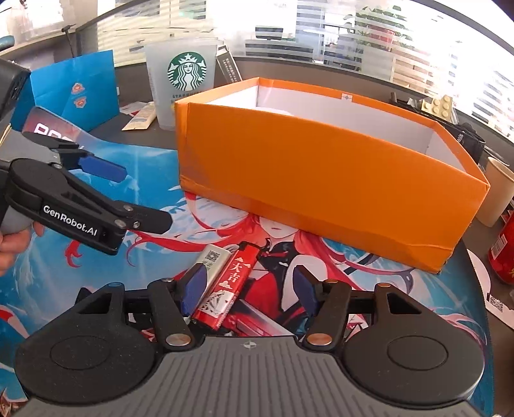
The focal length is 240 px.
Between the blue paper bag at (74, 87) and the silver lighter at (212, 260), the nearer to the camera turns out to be the silver lighter.
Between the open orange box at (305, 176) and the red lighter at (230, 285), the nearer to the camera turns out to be the red lighter.
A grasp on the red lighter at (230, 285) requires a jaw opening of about 1.8 cm.
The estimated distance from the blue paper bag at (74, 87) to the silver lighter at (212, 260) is 52.3 cm.
